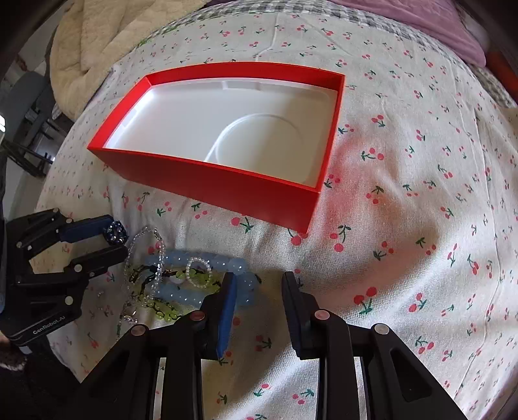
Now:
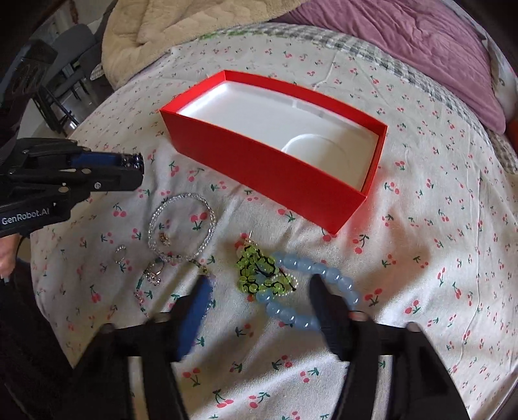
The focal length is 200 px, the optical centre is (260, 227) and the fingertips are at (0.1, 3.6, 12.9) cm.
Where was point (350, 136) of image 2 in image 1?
[300, 102]
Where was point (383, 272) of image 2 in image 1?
[376, 267]
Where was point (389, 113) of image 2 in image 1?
[352, 63]
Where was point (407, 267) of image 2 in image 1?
[409, 255]
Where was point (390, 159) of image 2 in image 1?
[365, 116]
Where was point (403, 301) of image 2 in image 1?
[406, 297]
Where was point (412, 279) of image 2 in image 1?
[416, 268]
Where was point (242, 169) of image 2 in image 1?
[182, 183]
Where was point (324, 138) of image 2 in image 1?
[266, 115]
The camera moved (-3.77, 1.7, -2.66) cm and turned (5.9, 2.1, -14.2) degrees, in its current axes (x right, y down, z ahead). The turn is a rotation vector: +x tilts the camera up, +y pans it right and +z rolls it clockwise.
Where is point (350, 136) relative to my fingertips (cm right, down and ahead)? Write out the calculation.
Match in image 1: (300, 102)
Lens distortion: too large to triangulate
Estimated depth ≈ 14.2 cm
Right of the camera ≈ 7.6 cm
Down from the camera ≈ -7.6 cm
Offset = (right, down, depth) - fingertips = (7.6, -7.6, 14.2) - (0.1, 3.6, 12.9) = (7.5, -11.2, 1.3) cm
Would closing now pinch that exact spot? no
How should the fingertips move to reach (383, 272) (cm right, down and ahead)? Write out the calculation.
Match in image 1: (376, 267)
Lens distortion: noticeable, but triangulation still works here
Corrected for the turn = (376, 267) rotated by (-5.9, -2.1, 14.2) degrees = (354, 315)
Parallax in y = 315 - 272 = 43 px
Pixels from centre = 315 - 227 = 88 px
Depth = (focal length × move down - pixels from centre × move ahead) / parallax = (200 × 1.7 - 88 × (-2.66)) / 43 = (340 - (-234.08)) / 43 = 574.08 / 43 = 13.4 cm
Right of the camera ≈ 9.8 cm
Down from the camera ≈ 3.6 cm
Offset = (right, down, depth) - fingertips = (9.8, 3.6, 13.4) - (0.1, 3.6, 12.9) = (9.7, 0.0, 0.5) cm
Would closing now pinch that exact spot? no
